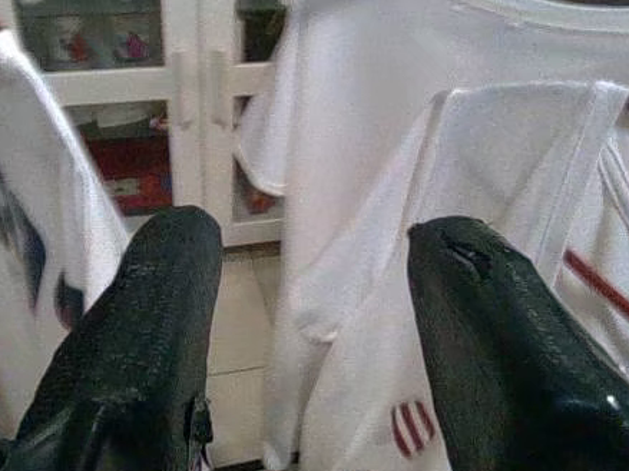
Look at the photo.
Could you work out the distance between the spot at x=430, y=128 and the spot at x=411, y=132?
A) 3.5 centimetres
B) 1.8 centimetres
A)
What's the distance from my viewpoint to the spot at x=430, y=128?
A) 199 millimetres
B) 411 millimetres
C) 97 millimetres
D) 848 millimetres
B)
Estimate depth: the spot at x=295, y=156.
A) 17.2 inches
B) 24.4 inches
B)
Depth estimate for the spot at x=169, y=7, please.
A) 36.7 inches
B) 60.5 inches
A)
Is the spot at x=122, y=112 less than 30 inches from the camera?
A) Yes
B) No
B)
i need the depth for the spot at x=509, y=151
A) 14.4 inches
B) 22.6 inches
A)
